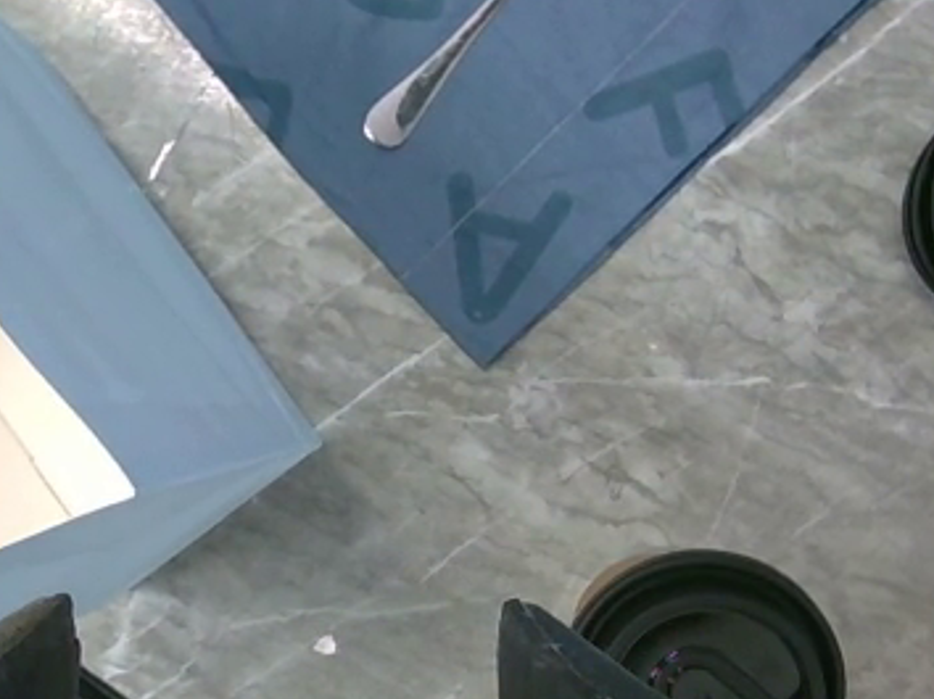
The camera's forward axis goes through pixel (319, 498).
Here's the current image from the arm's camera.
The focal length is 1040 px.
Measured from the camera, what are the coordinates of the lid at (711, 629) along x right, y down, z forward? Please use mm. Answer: [122, 41, 322]
